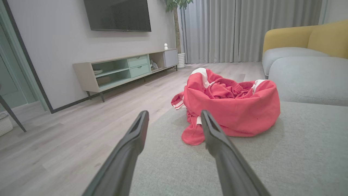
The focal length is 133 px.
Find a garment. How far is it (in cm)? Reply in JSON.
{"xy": [234, 108], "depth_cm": 23.3}
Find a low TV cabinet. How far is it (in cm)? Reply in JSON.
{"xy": [128, 67], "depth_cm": 195.2}
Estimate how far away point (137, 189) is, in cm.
21.4
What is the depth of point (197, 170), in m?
0.222
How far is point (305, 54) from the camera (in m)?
1.354
